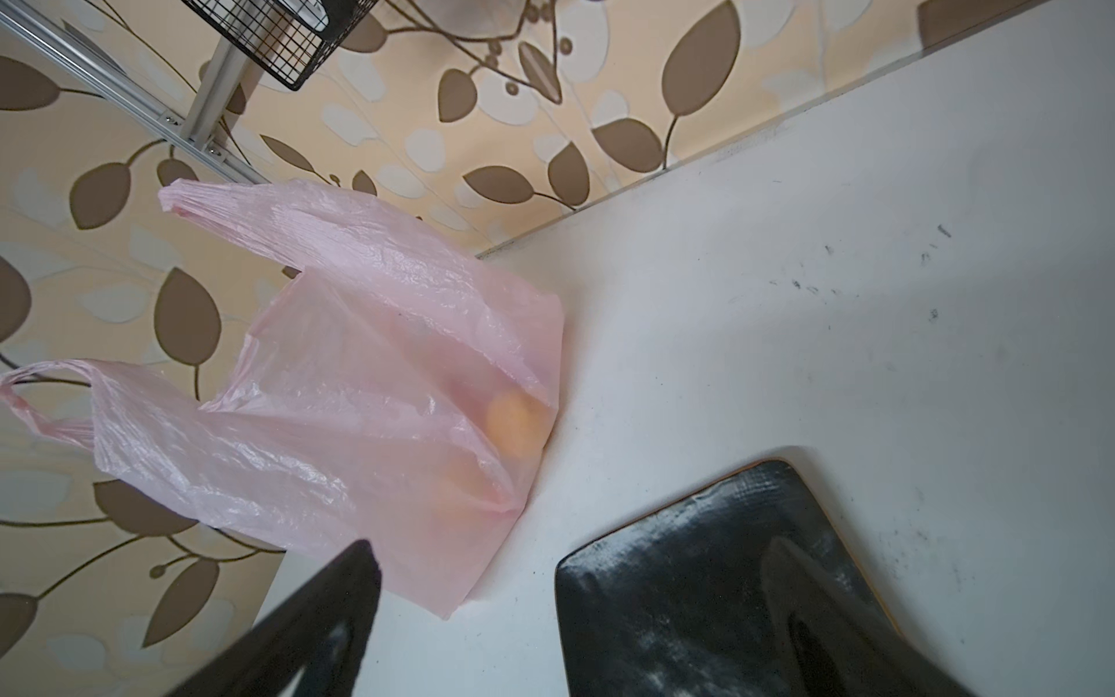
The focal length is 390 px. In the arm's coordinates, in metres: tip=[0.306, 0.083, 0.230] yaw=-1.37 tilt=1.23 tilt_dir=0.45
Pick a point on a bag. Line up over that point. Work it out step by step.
Bag: pixel (377, 424)
Going straight down, the gripper lands at: (772, 632)
Offset right in the picture ≈ -0.236 m
Offset up in the picture ≈ 0.135 m
Picture right, in the arm's axes = (cos(yaw), sin(yaw)) = (cos(-1.37), sin(-1.37)) = (0.199, -0.980)
Picture up, in the arm's axes = (-sin(yaw), cos(yaw)) = (0.980, 0.199)
Move = offset right × picture right + offset up × picture up = -0.236 × (0.199, -0.980) + 0.135 × (0.980, 0.199) = (0.085, 0.258) m
New position = tip + move = (0.306, 0.083) + (0.085, 0.258) = (0.391, 0.341) m
Distance to move = √(0.085² + 0.258²) = 0.272 m
Lined up before the move (within 0.02 m)? 0.272 ≥ 0.02, so no
